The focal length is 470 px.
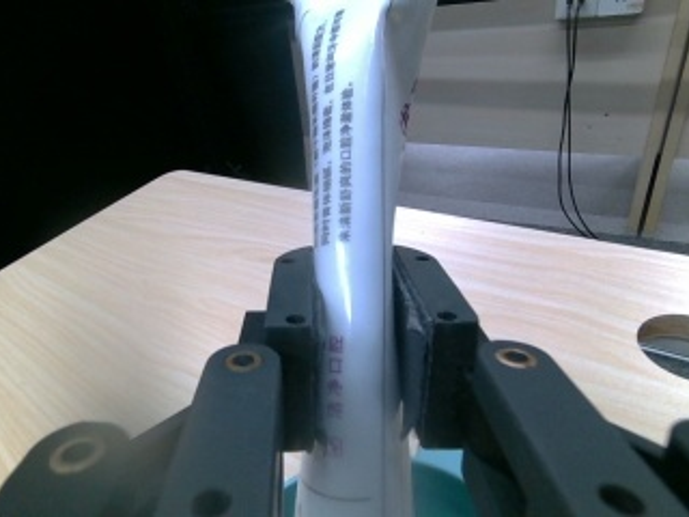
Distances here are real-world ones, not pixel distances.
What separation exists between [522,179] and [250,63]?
855 mm

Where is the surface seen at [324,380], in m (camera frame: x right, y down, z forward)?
(-0.004, 0.022, 0.085)

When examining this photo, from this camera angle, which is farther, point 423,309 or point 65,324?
point 65,324

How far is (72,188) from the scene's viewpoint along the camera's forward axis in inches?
40.05

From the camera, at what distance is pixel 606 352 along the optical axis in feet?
0.878

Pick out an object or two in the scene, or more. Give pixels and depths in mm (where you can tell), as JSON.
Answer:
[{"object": "tube", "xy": [356, 203], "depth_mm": 85}, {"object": "cup", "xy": [440, 464]}]

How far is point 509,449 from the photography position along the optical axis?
0.199 ft

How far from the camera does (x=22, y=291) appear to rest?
414 millimetres

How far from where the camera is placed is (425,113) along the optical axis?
1437 millimetres

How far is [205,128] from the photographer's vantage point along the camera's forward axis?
4.156ft

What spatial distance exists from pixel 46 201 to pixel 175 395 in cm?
91.1

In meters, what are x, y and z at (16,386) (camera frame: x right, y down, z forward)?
(-0.232, 0.091, 0.312)

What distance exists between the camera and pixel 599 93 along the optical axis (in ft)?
3.887

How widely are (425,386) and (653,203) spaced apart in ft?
4.799

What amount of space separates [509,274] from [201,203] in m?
0.327

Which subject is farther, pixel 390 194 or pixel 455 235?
pixel 455 235

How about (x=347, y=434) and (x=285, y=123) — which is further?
(x=285, y=123)

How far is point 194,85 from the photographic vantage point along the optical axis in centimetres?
121.2
